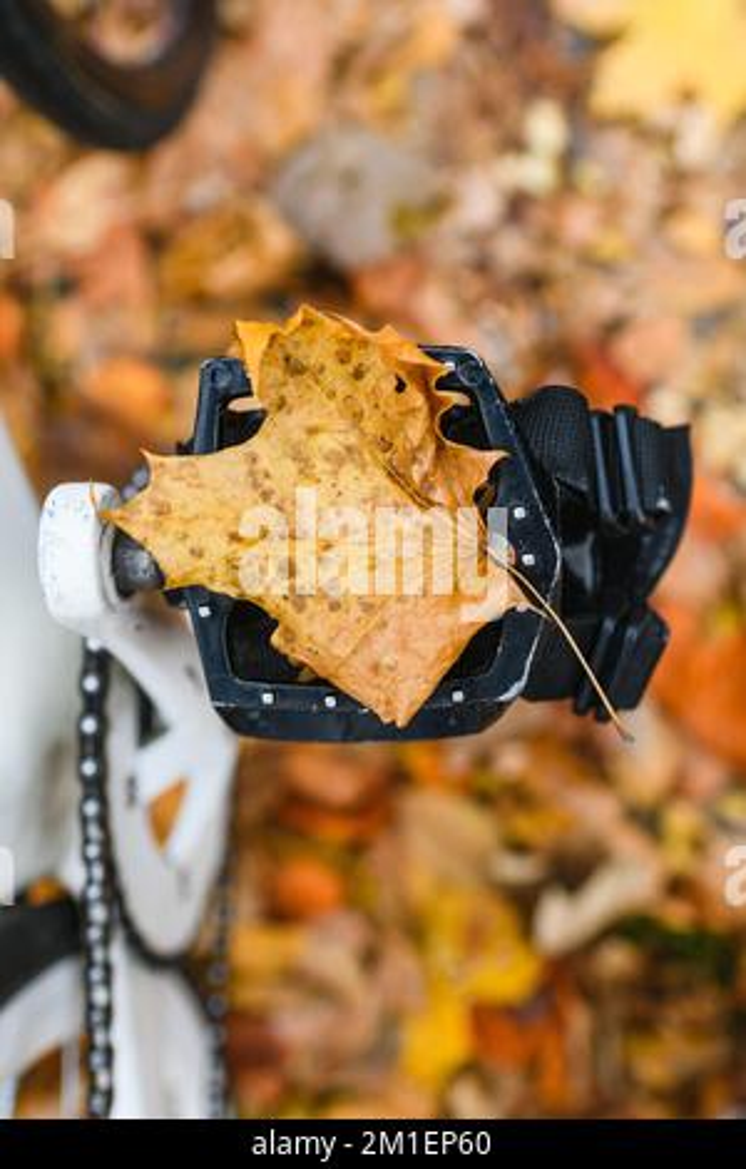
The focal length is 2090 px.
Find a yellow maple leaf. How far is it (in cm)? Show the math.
Location: (356, 471)
Edges: (257, 327), (416, 710)
Size in the image = √((416 - 257)² + (710 - 327)²) = 415 px
Actual size ≈ 10.5 cm
Depth = focal length · actual size / size in the image = 2090 · 10.5 / 415 = 52.9 cm
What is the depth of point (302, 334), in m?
0.528
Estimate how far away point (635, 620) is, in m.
0.568
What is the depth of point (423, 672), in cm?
52.6
